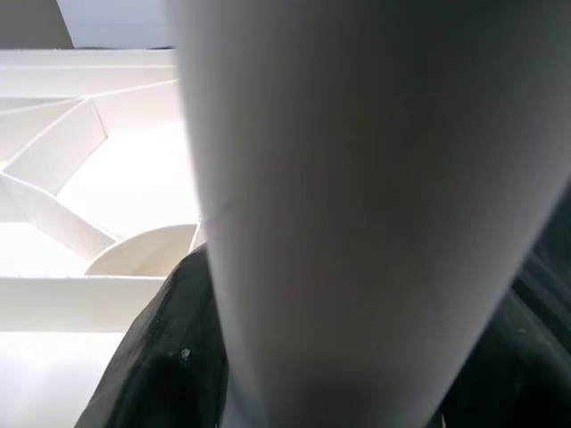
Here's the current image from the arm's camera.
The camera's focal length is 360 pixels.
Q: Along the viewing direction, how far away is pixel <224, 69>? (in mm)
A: Approx. 56mm.
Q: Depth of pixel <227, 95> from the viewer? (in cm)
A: Approx. 5.7cm.
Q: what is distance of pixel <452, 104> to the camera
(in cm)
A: Approx. 4.8cm.
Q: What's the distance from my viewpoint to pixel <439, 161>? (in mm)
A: Approx. 51mm.
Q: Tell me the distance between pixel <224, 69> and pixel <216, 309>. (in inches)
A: Approx. 1.6in.
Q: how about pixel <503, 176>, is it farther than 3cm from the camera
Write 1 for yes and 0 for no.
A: 1
